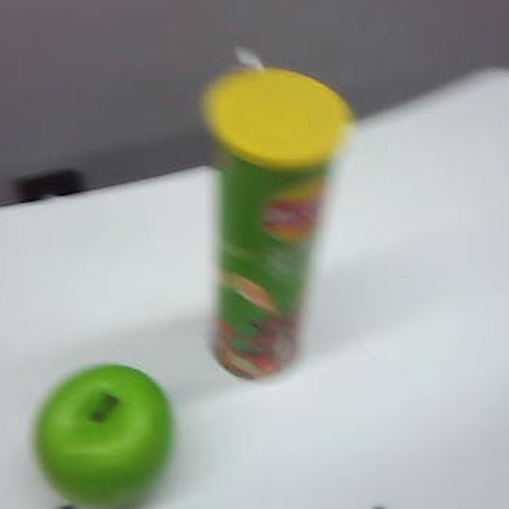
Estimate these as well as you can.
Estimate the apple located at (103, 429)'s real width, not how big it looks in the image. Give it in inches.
roughly 2.9 in
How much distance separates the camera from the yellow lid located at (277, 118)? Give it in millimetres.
321 mm, roughly.
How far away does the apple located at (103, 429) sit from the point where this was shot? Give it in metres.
Roughly 0.357 m from the viewpoint.
